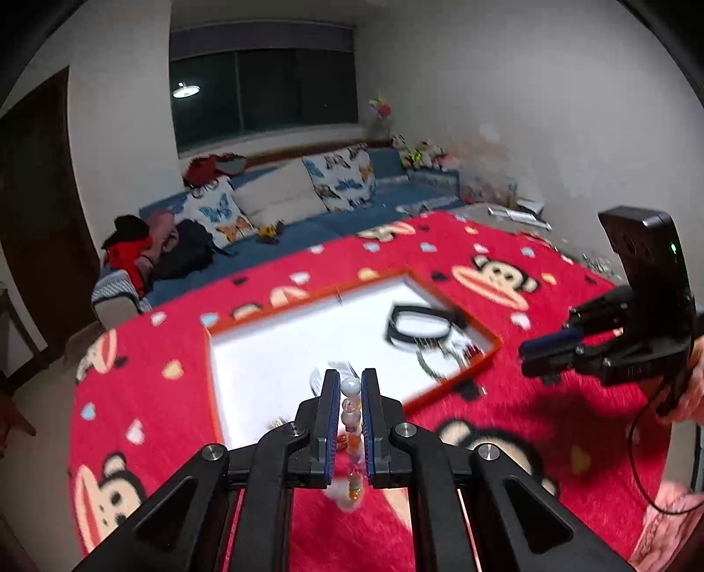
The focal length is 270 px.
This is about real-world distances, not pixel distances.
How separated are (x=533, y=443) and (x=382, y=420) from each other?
0.707ft

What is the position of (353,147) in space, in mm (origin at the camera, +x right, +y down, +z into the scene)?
(6, -1278, 1910)

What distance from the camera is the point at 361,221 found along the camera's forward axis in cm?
161.0

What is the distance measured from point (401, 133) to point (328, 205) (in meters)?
1.285

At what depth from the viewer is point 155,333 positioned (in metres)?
0.348

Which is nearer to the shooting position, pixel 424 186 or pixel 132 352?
pixel 132 352

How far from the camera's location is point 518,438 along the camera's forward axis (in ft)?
0.654

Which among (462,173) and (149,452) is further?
(462,173)

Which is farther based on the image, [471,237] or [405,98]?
[405,98]

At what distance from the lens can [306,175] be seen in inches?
68.51

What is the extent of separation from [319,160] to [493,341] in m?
1.903

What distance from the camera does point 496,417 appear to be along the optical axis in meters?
0.222

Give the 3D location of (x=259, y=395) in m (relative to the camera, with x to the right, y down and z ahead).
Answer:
(-0.097, 0.093, 0.258)

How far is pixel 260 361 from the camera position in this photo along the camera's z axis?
29.5 cm

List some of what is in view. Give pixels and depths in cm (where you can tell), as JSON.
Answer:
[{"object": "red monkey-print fleece cloth", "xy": [550, 273], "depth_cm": 42.4}, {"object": "black watch band", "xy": [418, 328]}, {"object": "shallow orange-rimmed white tray", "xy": [264, 352], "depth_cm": 30.7}, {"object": "pastel beaded bracelet", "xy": [352, 423]}]

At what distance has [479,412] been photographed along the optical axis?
232mm

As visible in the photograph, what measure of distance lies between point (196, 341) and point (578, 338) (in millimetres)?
438

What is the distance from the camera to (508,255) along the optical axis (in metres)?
0.483
